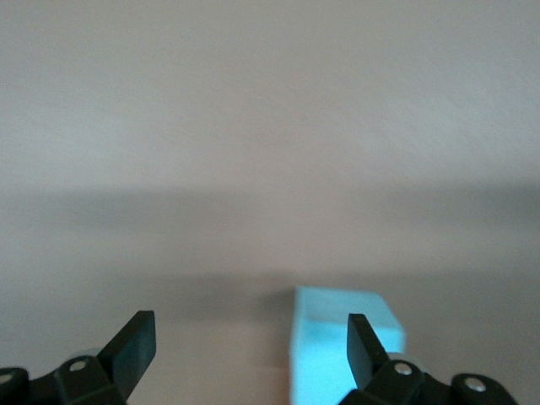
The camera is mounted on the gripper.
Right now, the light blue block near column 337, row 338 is 6cm from the gripper tips.
